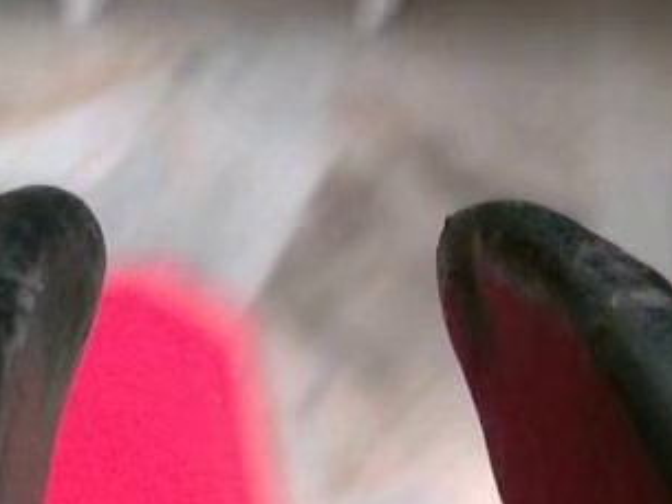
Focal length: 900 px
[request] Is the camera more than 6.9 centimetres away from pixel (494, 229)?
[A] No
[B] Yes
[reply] [B] Yes
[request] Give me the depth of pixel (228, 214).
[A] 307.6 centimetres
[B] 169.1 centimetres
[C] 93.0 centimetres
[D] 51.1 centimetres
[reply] [C] 93.0 centimetres
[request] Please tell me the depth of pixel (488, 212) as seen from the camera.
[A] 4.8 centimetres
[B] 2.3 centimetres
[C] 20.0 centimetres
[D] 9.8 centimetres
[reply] [D] 9.8 centimetres
